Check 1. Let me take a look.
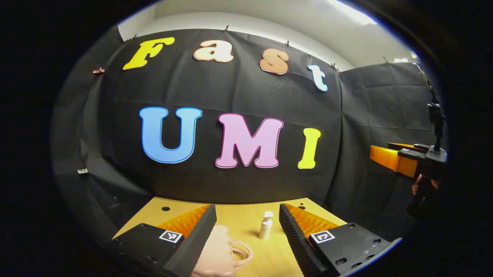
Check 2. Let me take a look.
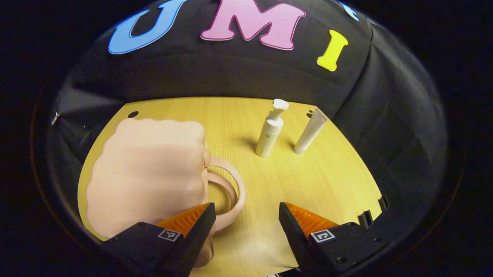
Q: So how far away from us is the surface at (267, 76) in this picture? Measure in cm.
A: In this image, the depth of the surface at (267, 76) is roughly 53.3cm.
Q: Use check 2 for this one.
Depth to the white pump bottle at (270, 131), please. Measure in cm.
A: From the lens, the white pump bottle at (270, 131) is about 31.9cm away.
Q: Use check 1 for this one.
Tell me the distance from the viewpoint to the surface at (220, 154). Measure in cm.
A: Looking through the camera, the surface at (220, 154) is about 68.4cm away.
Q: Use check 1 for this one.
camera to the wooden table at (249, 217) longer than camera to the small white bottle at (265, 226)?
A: yes
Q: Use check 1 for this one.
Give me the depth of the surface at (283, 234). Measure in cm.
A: The surface at (283, 234) lies at roughly 46.6cm from the camera.
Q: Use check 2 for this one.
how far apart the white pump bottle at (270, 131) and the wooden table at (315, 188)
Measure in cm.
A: Measured in 3D, the distance from the white pump bottle at (270, 131) to the wooden table at (315, 188) is 23.0cm.
